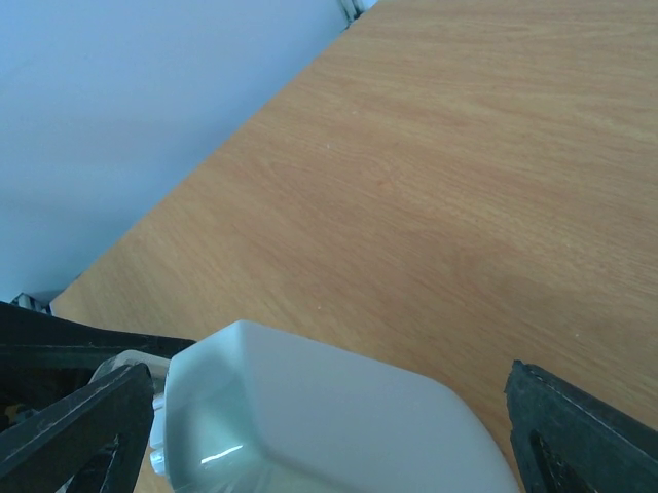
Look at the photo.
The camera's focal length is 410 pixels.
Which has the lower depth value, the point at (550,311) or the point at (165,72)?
The point at (550,311) is in front.
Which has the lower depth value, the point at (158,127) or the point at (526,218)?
The point at (526,218) is in front.
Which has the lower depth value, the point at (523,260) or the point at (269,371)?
The point at (269,371) is in front.
